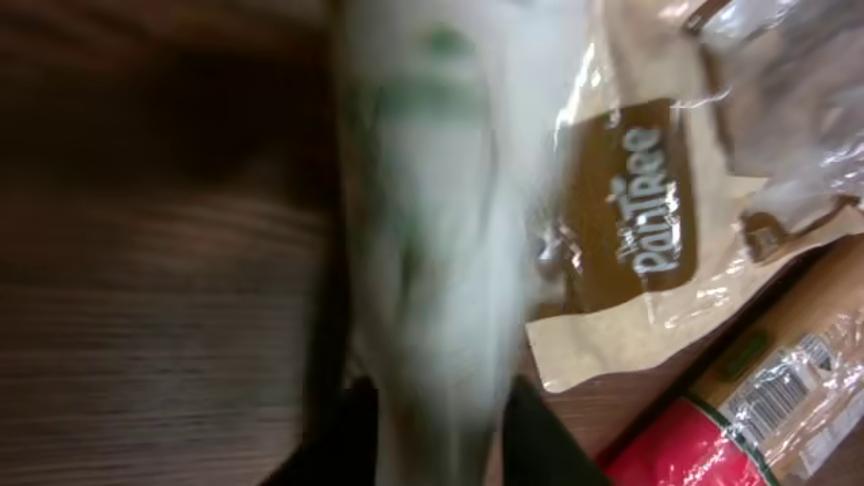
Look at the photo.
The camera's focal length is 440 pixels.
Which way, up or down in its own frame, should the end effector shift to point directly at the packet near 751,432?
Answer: down
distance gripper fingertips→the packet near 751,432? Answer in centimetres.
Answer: 19 cm
